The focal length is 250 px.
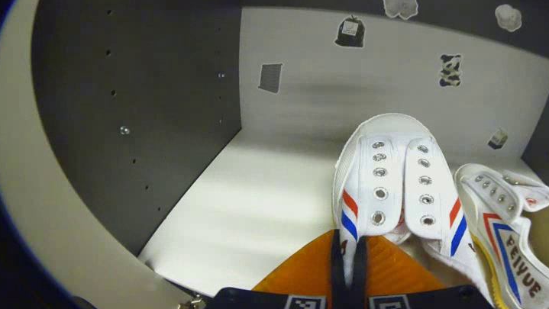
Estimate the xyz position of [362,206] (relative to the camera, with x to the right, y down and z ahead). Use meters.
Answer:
(0.051, 0.037, 0.138)

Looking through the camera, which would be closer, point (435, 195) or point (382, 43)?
point (435, 195)

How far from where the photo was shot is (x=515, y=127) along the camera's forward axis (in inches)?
9.18

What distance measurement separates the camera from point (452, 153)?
0.299 meters

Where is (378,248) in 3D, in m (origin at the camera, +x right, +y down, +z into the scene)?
(0.049, 0.058, 0.111)

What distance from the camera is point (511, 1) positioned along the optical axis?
0.413 ft

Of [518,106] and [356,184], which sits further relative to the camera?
[518,106]

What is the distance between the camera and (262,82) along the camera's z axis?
1.023 ft

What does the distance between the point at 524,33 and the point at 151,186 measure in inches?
18.80

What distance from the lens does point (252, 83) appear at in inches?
12.52

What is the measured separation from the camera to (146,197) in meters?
0.208

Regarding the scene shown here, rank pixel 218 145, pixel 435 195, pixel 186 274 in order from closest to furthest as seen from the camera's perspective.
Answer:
pixel 435 195, pixel 186 274, pixel 218 145

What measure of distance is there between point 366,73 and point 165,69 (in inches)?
8.85

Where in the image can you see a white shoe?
[387, 181]

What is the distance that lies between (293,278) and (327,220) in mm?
134

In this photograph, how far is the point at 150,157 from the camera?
20.9 cm

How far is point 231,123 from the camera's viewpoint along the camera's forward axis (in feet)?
1.169

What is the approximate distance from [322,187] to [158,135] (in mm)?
181
